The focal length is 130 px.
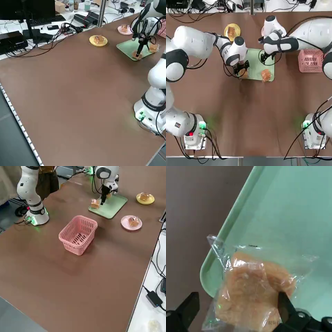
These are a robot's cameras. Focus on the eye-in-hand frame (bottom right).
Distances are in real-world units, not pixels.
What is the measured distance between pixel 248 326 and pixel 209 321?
0.250 ft

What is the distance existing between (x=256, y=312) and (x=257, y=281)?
3.5 cm

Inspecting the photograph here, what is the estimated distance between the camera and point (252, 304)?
144 millimetres

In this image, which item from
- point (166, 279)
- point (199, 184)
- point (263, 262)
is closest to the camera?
point (263, 262)

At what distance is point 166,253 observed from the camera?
0.593 feet

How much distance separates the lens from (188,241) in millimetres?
177

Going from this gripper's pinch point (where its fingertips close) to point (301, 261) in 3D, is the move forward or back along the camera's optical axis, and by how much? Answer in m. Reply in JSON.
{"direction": "forward", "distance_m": 0.019}

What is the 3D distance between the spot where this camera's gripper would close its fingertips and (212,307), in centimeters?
5.9

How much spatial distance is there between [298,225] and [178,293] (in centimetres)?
18.9

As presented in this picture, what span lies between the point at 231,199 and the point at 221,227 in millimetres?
38

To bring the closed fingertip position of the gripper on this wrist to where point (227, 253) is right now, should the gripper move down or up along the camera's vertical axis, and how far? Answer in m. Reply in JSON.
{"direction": "up", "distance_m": 0.047}

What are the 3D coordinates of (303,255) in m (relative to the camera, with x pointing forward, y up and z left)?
(0.172, -0.009, -0.070)

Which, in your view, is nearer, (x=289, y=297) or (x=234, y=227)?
(x=289, y=297)

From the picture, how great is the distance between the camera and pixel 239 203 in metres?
0.16

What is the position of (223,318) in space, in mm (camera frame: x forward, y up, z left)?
(146, -77, 28)

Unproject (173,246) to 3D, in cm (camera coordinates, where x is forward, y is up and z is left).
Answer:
(17.9, 0.4, 10.3)

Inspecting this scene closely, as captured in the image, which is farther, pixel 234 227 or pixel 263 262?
pixel 234 227

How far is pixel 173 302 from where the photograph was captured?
0.19 metres

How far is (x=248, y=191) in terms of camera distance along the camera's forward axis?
0.524 feet

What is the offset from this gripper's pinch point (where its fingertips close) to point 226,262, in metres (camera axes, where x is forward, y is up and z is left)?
(0.020, 0.035, 0.019)

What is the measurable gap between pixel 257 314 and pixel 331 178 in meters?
0.17

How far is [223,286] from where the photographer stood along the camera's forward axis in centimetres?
14.6

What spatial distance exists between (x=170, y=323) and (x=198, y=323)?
0.14 m

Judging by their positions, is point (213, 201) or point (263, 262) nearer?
point (263, 262)

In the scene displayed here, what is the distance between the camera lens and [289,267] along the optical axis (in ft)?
0.57

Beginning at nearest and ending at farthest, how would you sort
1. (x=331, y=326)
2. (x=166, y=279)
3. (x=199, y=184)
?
(x=331, y=326) → (x=199, y=184) → (x=166, y=279)

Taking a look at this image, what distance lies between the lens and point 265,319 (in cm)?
14.4
